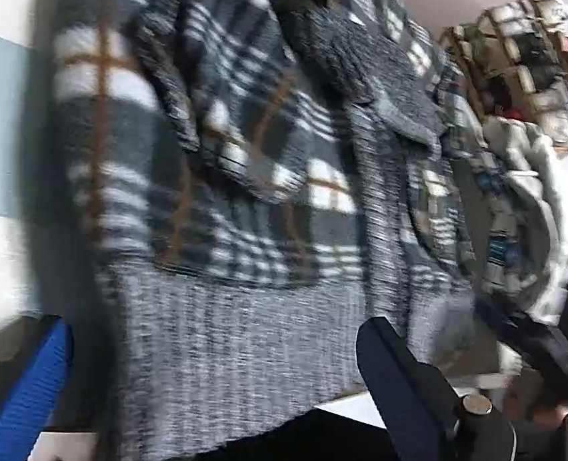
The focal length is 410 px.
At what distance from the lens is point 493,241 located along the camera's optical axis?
58.2 centimetres

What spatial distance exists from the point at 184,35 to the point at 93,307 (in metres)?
0.114

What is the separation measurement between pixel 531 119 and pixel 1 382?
1.676 metres

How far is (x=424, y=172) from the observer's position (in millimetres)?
366

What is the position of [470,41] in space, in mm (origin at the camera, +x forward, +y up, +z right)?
(1496, 773, 822)

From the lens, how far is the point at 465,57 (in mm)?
1507

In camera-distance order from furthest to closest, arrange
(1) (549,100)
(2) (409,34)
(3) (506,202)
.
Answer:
(1) (549,100), (3) (506,202), (2) (409,34)

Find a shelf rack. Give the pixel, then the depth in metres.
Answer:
(541, 60), 1.273 metres

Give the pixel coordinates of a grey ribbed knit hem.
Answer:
[235,346]

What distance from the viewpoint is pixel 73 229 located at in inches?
4.81

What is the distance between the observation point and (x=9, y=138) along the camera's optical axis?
0.104 metres

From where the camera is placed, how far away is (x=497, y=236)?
579 millimetres

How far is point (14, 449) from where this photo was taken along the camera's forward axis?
65mm

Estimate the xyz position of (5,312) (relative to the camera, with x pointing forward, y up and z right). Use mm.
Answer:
(98, -25, -80)

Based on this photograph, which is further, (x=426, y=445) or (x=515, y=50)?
(x=515, y=50)

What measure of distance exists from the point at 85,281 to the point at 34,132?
2.06 inches

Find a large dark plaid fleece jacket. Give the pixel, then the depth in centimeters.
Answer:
(215, 106), 15.6 centimeters

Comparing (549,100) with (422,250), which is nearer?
(422,250)

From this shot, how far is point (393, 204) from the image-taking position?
0.297 metres

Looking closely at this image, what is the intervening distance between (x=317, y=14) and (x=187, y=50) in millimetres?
125
